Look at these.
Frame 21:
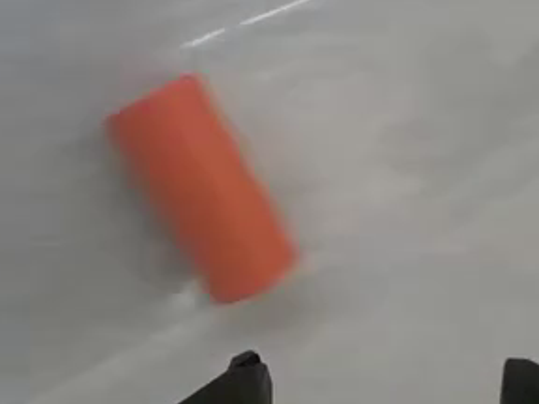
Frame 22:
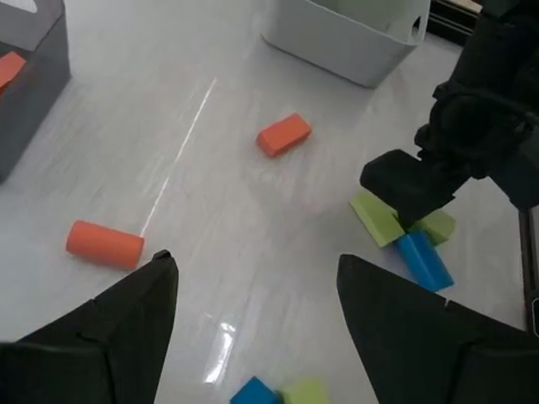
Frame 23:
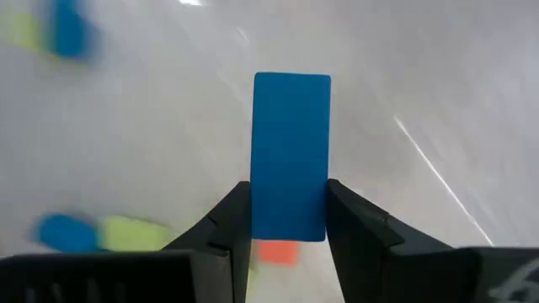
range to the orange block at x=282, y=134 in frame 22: 0.408 meters
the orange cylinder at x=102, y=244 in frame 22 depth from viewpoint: 0.306 meters
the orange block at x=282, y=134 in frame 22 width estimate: 0.035 meters
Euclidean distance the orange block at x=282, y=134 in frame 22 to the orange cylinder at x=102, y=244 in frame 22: 0.226 meters
